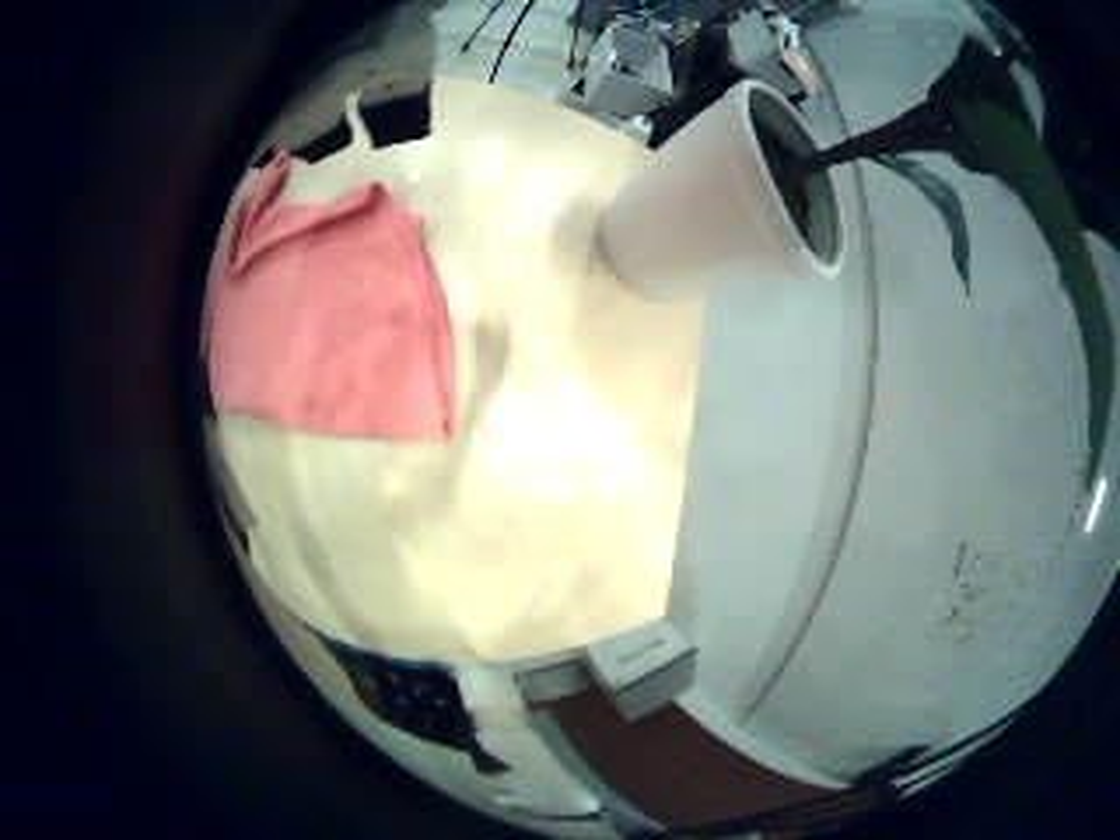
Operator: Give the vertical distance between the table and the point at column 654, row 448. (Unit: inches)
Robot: 0.0
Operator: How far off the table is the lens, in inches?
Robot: 11.2
